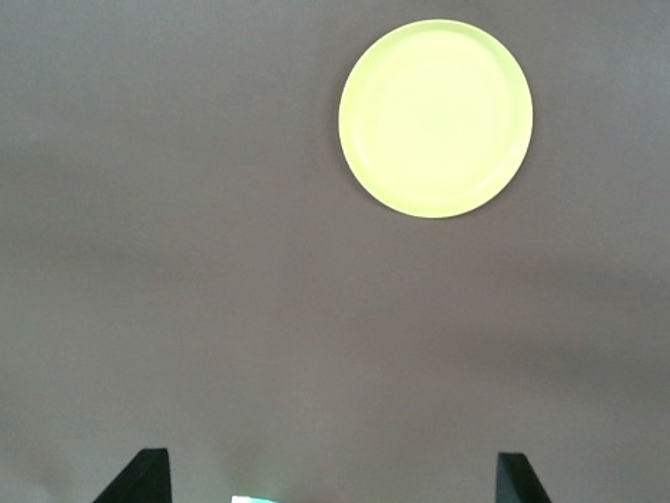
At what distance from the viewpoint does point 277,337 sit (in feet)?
2.069

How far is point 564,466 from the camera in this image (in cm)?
63.2

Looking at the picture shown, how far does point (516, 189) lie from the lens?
0.551 metres

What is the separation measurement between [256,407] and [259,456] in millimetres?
68

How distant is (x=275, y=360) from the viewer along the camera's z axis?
0.639 m

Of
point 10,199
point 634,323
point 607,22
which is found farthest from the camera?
point 10,199

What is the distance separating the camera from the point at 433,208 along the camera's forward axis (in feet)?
1.829

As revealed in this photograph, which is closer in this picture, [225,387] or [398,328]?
[398,328]

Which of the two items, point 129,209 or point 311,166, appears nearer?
point 311,166

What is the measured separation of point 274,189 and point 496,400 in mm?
342

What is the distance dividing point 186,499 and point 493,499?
38.6 centimetres

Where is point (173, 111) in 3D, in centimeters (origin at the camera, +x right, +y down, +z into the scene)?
(-16.1, -14.1, 57.3)

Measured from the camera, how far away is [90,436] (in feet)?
2.301

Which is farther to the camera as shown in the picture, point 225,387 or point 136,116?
point 225,387

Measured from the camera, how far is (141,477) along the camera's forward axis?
0.438 ft

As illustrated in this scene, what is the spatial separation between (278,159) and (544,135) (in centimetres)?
26.7

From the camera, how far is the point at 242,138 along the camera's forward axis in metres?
0.573

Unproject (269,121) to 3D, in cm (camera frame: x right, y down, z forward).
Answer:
(-6.4, -13.0, 56.4)

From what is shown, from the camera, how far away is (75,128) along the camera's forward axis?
0.591 m

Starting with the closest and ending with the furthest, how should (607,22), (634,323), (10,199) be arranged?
(607,22)
(634,323)
(10,199)

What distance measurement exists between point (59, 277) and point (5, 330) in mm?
104

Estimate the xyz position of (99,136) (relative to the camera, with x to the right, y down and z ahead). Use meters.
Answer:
(-0.242, -0.118, 0.591)

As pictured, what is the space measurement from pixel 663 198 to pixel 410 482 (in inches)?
17.01
